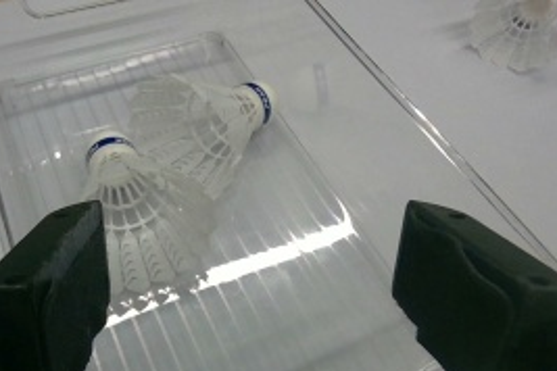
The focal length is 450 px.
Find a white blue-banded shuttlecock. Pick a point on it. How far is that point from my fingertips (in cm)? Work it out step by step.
Where the fingertips would meet: at (241, 230), depth ≈ 10.8 cm
White blue-banded shuttlecock: at (155, 203), depth ≈ 23.3 cm
Forward = object depth − fingertip depth = 23.3 − 10.8 = 12.5 cm
Right of the fingertips ≈ -3.8 cm
Down from the fingertips ≈ -2.0 cm
Straight-line distance = √(forward² + right² + down²) = √(12.5² + (-3.8)² + (-2.0)²) = 13.2 cm
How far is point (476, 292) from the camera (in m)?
0.080
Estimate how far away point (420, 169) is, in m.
0.262
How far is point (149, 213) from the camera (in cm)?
23.2
